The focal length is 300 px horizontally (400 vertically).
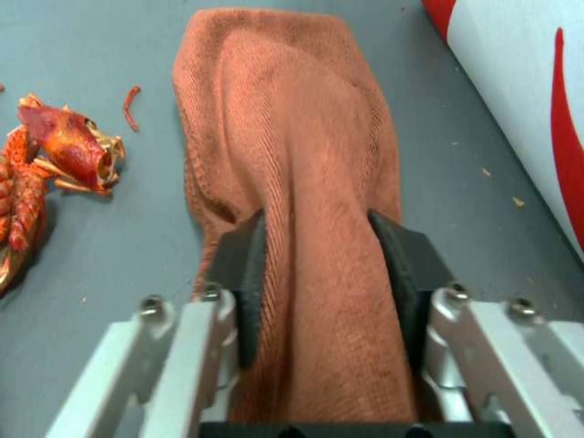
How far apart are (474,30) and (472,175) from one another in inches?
2.63

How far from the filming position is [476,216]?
0.135m

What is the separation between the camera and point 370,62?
20.2 cm

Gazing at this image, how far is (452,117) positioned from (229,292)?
0.503ft

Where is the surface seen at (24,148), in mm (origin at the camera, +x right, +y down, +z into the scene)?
(-139, -30, 153)

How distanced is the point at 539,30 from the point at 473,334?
0.109 metres

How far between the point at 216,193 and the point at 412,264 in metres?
0.083

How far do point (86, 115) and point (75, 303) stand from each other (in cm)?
10.7

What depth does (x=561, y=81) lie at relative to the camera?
11.2 cm

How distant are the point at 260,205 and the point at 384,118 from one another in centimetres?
7.3

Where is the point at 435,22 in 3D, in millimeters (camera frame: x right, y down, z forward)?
(106, -112, 217)

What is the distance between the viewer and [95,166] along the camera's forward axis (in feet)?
0.468

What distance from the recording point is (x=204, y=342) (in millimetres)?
65

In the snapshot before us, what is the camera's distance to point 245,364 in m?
0.090

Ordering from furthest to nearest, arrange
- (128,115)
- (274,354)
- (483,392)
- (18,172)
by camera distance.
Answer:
(128,115), (18,172), (274,354), (483,392)

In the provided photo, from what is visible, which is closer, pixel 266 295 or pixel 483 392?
pixel 483 392

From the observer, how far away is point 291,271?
103 mm

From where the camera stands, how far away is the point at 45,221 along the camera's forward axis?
141 millimetres

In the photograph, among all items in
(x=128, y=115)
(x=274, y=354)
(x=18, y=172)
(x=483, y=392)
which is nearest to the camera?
(x=483, y=392)

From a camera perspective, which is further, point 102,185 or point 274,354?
point 102,185

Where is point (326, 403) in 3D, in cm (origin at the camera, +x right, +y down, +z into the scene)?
(0.9, 3.6, 7.9)

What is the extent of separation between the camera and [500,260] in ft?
0.405

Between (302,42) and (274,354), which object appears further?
(302,42)
